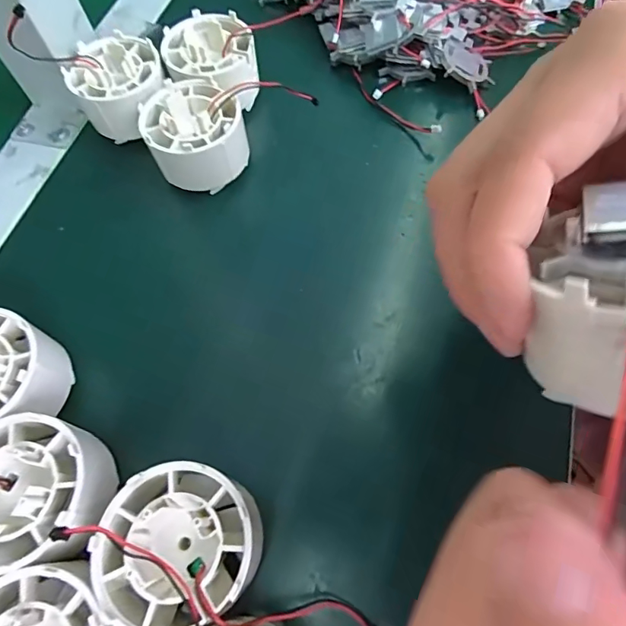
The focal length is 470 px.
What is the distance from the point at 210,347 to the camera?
28.7cm

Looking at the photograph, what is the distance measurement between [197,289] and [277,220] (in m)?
0.070

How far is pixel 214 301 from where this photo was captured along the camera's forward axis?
0.297 metres

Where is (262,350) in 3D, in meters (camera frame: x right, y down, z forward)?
(-0.032, 0.023, 0.298)

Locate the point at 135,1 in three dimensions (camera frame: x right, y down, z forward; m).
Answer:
(-0.131, -0.231, 0.338)

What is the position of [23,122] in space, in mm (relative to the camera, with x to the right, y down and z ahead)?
(-180, -118, 289)

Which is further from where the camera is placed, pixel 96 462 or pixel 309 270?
pixel 309 270

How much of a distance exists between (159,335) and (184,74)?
14.6cm

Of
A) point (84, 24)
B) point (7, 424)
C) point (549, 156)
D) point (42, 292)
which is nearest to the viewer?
point (549, 156)

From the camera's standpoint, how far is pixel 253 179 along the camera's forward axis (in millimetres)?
301

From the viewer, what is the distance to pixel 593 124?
0.098 meters

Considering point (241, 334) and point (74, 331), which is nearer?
point (74, 331)

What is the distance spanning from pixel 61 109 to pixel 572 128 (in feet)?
0.987

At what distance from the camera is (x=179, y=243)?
0.956 ft

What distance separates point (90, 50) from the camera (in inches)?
10.38

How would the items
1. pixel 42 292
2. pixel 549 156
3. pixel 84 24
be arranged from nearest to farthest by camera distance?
pixel 549 156 → pixel 42 292 → pixel 84 24

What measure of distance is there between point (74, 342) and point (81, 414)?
1.59 inches

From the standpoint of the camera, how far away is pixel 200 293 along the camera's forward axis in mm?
294

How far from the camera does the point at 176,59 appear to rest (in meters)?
0.261

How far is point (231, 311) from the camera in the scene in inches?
11.79

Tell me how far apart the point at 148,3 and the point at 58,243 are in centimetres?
20.8

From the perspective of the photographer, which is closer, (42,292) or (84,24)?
(42,292)

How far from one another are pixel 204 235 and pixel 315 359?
0.349ft
